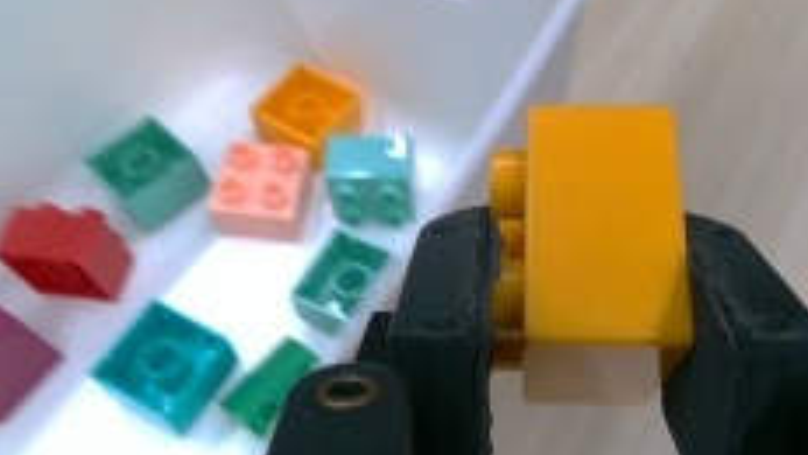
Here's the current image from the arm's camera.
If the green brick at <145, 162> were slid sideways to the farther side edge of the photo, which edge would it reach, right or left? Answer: Right
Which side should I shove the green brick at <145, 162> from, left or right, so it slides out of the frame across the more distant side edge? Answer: Left
